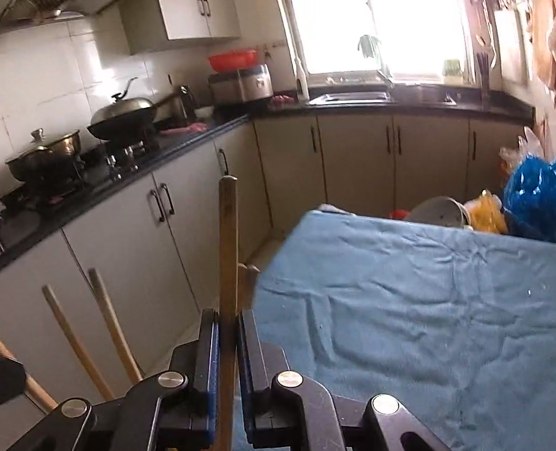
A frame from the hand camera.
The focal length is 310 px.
Which is farther from the spot the photo was taken from, the point at (288, 247) or the spot at (438, 212)? -> the spot at (438, 212)
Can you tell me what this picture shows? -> It shows a kitchen with pale cabinets, dark countertops and pans on a stove, seen past black gripper parts and wooden sticks beside a table with a blue cover.
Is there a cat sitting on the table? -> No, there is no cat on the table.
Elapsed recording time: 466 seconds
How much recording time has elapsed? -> 466 seconds
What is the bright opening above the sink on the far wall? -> It is a window letting in daylight.
